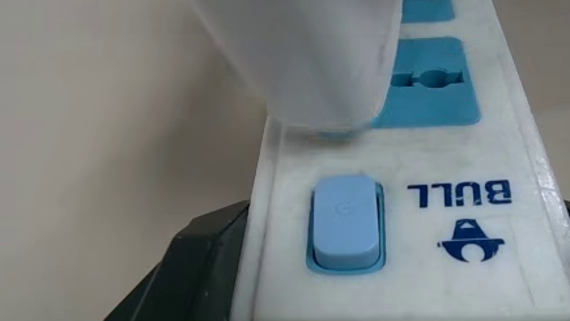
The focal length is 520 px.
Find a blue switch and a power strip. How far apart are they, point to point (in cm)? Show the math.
Blue switch: at (345, 210), depth ≈ 8.5 cm
Power strip: at (479, 295), depth ≈ 7.6 cm
Gap across the image ≈ 2.3 cm
Depth gap = 8.5 − 7.6 = 0.9 cm
Total distance = √(gap across the image² + depth gap²) = √(2.3² + 0.9²) = 2.5 cm
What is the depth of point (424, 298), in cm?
7.7
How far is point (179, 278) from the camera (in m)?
0.07
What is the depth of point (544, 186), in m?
0.09
